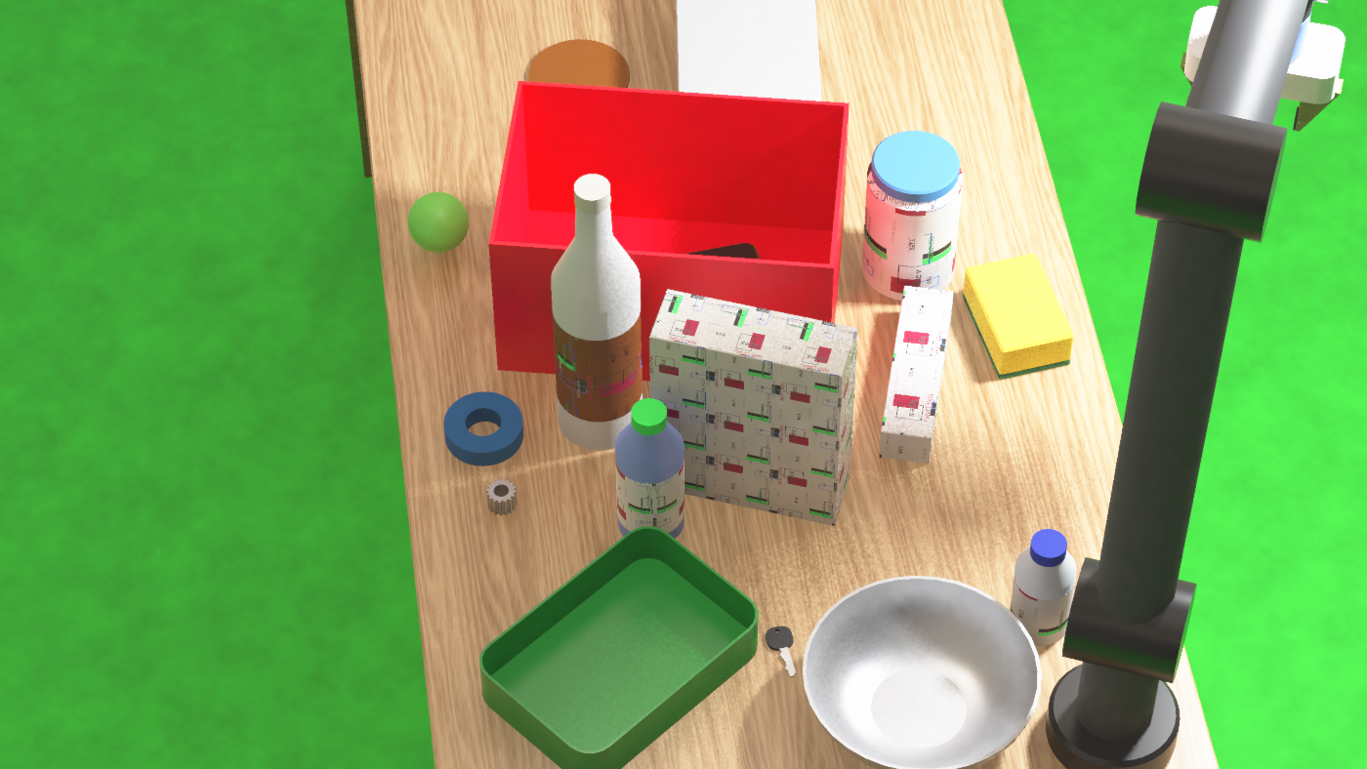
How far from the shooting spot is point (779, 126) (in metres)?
3.077

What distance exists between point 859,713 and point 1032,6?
6.158ft

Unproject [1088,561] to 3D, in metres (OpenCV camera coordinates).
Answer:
(0.321, 0.140, 2.689)

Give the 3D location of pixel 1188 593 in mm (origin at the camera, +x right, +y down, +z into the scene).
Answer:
(396, 164, 2661)

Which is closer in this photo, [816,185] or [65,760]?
[816,185]

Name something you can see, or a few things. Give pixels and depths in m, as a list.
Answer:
- tray (619, 652): 2.870 m

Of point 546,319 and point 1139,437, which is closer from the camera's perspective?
point 1139,437

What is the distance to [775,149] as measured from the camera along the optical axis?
3101 millimetres

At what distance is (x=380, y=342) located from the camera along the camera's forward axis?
4133 mm

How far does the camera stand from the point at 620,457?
2873 millimetres

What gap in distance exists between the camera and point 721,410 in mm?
2879

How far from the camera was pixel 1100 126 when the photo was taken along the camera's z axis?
4.363 m

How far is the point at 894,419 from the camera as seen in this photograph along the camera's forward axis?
117.64 inches

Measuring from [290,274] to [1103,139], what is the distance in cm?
105.0

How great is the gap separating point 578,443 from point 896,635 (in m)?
0.350

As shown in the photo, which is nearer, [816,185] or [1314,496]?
[816,185]

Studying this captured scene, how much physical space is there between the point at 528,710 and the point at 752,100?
620mm

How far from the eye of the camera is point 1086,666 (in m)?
2.731
